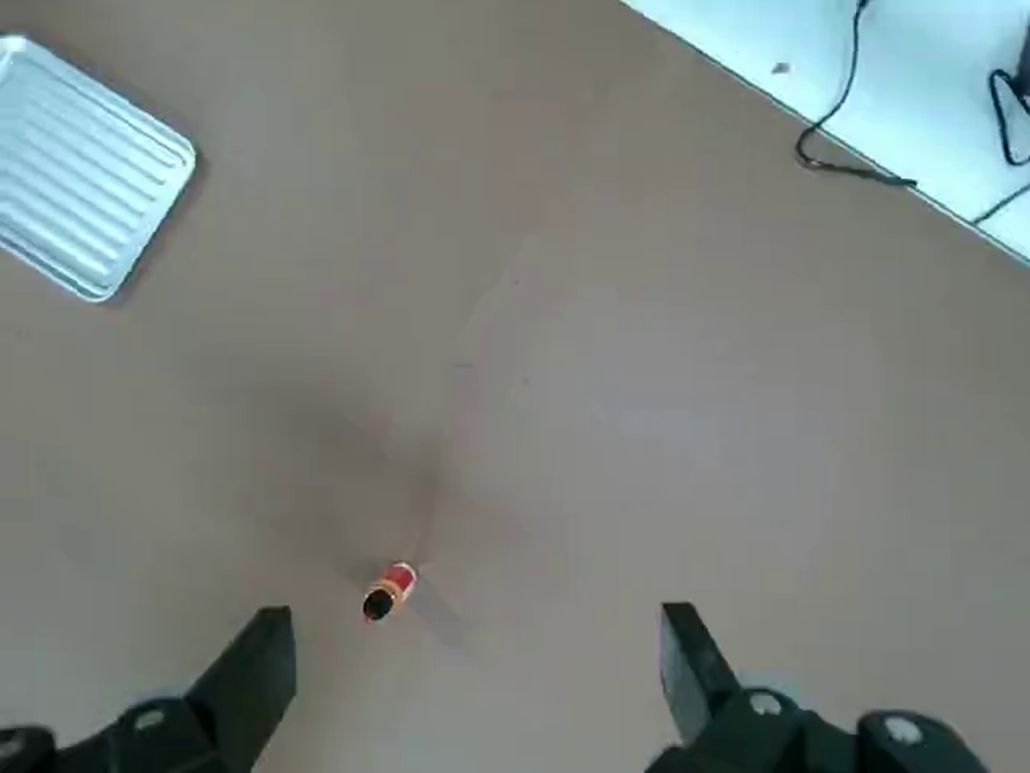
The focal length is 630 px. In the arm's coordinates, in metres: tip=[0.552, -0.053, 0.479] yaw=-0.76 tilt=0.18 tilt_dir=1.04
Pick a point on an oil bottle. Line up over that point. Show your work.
Oil bottle: pixel (388, 590)
Where the gripper would land: (531, 471)
Offset right in the picture ≈ -0.124 m
Offset up in the picture ≈ -0.097 m
Picture right, in the arm's axes = (cos(yaw), sin(yaw)) = (cos(-0.76), sin(-0.76)) = (0.725, -0.689)
Picture up, in the arm's axes = (-sin(yaw), cos(yaw)) = (0.689, 0.725)
Move = offset right · picture right + offset up · picture up = -0.124 · (0.725, -0.689) + (-0.097) · (0.689, 0.725) = (-0.157, 0.015) m
New position = tip + move = (0.552, -0.053) + (-0.157, 0.015) = (0.395, -0.038) m
Distance to move = √((-0.157)² + 0.015²) = 0.158 m
Lined up before the move (within 0.02 m)? 0.158 ≥ 0.02, so no
